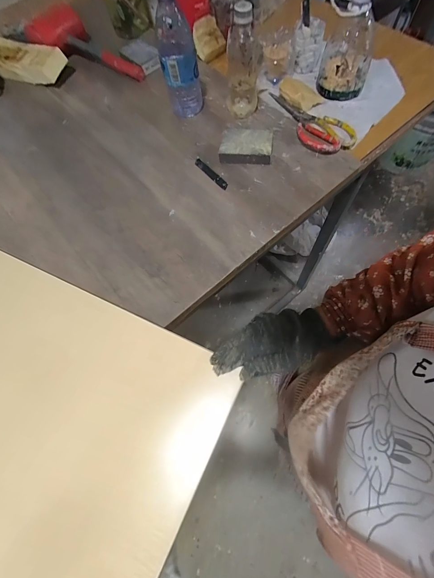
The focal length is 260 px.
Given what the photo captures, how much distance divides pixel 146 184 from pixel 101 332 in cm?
43.8

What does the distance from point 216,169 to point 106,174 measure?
0.719 feet

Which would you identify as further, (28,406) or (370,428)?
(28,406)

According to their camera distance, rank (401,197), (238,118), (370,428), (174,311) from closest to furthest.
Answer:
(370,428)
(174,311)
(238,118)
(401,197)

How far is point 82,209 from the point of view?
1.643ft

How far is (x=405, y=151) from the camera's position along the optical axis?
1319 millimetres

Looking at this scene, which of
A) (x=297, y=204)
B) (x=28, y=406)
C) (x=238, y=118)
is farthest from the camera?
(x=28, y=406)

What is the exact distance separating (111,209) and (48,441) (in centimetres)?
55.6

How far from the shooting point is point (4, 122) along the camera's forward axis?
24.29 inches

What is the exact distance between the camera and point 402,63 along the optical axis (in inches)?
22.69

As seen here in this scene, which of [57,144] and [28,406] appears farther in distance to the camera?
[28,406]

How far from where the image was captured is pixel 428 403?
0.590ft

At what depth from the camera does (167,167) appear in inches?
20.91

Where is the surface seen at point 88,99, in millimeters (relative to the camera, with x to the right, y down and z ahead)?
(-295, -440, 629)

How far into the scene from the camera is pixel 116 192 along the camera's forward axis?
515 mm

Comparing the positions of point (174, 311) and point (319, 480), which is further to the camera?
point (174, 311)

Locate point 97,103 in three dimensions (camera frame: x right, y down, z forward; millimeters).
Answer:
(-270, -427, 621)

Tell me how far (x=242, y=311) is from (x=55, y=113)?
94.6 cm

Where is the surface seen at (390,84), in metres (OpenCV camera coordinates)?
(0.390, -0.457, 0.570)

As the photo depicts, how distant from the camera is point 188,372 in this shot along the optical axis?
31.63 inches

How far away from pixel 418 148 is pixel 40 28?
5.219ft

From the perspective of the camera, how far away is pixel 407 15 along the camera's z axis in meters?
1.425

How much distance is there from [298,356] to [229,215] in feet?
0.908
